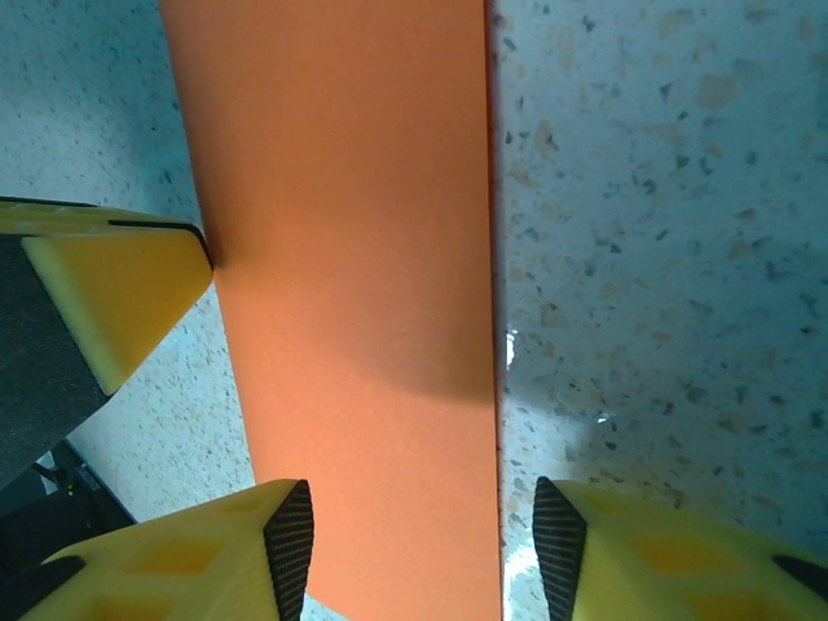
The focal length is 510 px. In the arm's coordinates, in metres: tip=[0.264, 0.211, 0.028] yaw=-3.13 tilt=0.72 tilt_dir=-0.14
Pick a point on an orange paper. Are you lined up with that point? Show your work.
Orange paper: pixel (334, 113)
Spot straight below the gripper: (489, 449)
Offset right in the picture: about -0.040 m
Offset up in the picture: about 0.068 m
Picture right, in the arm's axes = (cos(yaw), sin(yaw)) = (cos(-3.13), sin(-3.13)) = (-1.000, -0.012)
Picture up, in the arm's axes = (-sin(yaw), cos(yaw)) = (0.012, -1.000)
Move = offset right * picture right + offset up * picture up = -0.040 * (-1.000, -0.012) + 0.068 * (0.012, -1.000) = (0.041, -0.068) m
Target = tip + move = (0.264, 0.211) + (0.041, -0.068) = (0.305, 0.143) m
Length of the move = sqrt(0.041^2 + (-0.068)^2) = 0.079 m
Lined up (within 0.02 m)? 0.079 >= 0.02, so no
